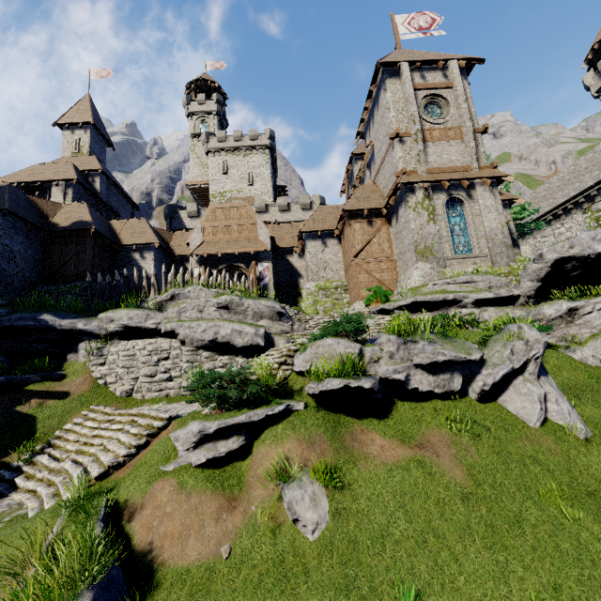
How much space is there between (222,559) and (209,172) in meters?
50.5

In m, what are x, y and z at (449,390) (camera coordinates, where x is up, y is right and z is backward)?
(-2.63, 4.37, -8.82)

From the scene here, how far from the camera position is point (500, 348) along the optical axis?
8.98m

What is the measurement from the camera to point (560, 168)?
69.9 meters

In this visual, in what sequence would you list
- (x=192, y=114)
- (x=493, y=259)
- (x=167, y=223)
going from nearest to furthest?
1. (x=493, y=259)
2. (x=167, y=223)
3. (x=192, y=114)

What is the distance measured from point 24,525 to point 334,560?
664cm

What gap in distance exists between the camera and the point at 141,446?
8.28 meters

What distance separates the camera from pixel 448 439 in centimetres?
770

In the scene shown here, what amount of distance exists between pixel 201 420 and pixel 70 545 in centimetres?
302

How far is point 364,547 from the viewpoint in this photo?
5.78 m

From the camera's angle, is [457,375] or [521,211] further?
[521,211]

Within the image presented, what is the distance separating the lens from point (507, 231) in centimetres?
1838

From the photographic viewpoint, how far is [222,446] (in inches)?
289

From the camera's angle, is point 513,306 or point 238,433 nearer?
point 238,433

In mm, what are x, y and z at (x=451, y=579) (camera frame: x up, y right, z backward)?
(-4932, 2661, -5305)

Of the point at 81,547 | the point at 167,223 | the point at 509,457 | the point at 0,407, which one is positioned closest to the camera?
the point at 81,547

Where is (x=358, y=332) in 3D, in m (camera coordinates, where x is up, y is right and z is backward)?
(-1.01, 1.80, -9.36)

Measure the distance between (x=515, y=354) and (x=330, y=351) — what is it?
5.37 metres

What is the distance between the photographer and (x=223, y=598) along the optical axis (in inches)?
206

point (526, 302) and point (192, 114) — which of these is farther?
point (192, 114)

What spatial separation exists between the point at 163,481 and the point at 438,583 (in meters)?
5.88

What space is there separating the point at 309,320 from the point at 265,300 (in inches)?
130

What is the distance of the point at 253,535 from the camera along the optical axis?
6.14 m
